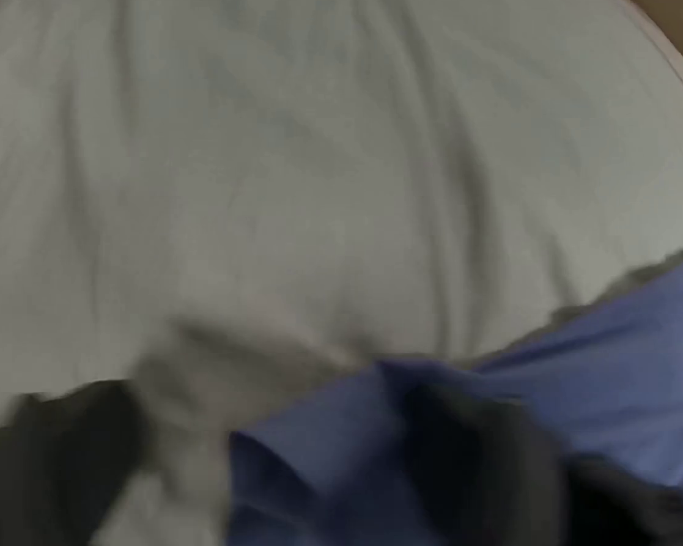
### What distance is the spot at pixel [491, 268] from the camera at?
114 mm

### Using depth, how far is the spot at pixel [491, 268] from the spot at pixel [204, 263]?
94 mm

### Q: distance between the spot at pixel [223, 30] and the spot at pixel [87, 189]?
109 mm

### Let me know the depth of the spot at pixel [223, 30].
140 mm

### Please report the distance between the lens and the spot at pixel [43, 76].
116 mm

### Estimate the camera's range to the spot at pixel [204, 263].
99 mm

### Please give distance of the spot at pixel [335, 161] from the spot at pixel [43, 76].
168 mm

